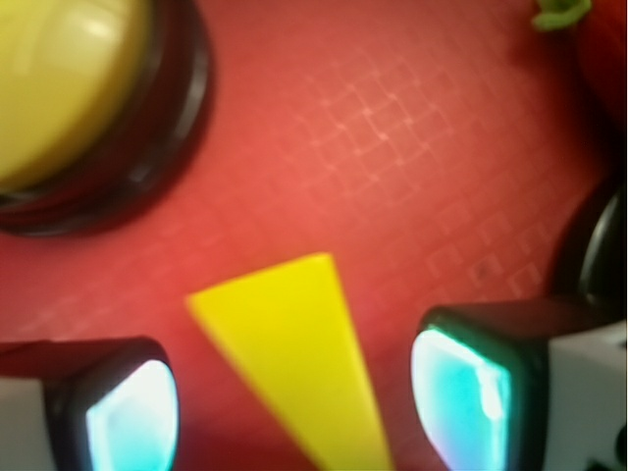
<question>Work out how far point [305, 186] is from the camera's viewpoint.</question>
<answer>8.5 cm</answer>
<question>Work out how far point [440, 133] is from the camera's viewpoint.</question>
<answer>8.6 cm</answer>
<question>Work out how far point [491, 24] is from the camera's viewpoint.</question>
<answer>8.9 cm</answer>
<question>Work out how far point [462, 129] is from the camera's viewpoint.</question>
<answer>8.7 cm</answer>
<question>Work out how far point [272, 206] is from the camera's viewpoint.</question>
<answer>8.5 cm</answer>
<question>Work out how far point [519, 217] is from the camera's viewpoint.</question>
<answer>8.5 cm</answer>
